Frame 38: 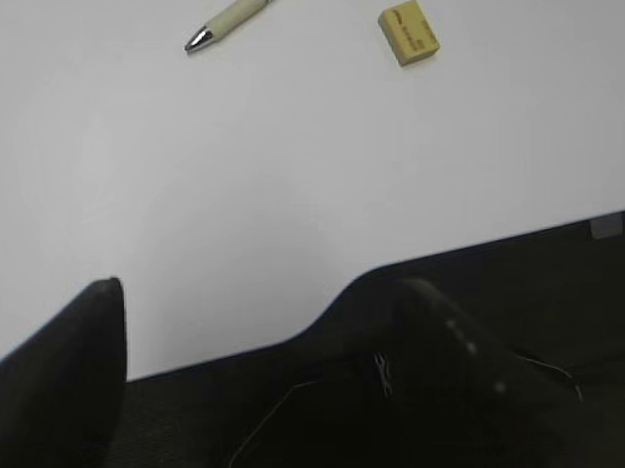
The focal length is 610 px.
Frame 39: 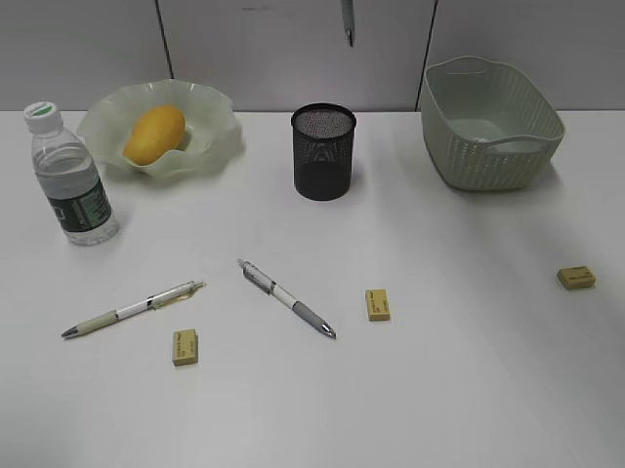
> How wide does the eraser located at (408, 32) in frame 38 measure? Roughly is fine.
~1 inch
